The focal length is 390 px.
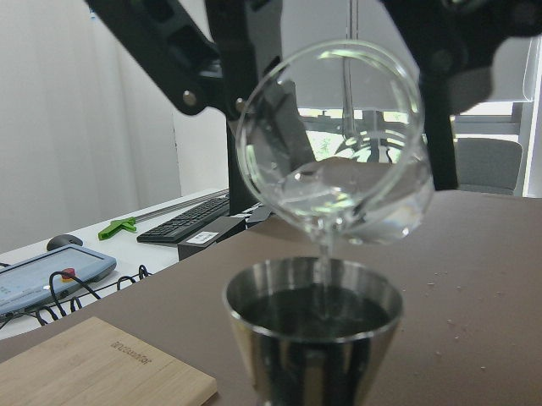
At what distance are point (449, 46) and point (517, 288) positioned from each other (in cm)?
62.9

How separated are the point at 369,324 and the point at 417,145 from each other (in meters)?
0.059

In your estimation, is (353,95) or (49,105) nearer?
(353,95)

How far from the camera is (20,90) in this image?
2.262 meters

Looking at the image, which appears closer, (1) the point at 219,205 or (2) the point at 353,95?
(2) the point at 353,95

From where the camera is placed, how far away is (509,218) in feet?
3.055

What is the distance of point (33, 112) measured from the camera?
2335 mm

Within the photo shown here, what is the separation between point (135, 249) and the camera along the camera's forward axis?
1109mm

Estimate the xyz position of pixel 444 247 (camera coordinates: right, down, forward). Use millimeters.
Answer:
(343, 84, 783)

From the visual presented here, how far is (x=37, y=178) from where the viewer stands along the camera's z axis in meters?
2.390

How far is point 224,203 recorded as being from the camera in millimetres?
1432

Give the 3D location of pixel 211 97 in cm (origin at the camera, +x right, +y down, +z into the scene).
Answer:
(-2.1, -3.9, 14.1)

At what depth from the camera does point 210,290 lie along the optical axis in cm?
65.7

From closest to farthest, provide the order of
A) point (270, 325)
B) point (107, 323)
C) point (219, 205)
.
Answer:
1. point (270, 325)
2. point (107, 323)
3. point (219, 205)

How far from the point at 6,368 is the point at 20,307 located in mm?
367

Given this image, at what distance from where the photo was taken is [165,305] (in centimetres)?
61.5

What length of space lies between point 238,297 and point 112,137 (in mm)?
2602
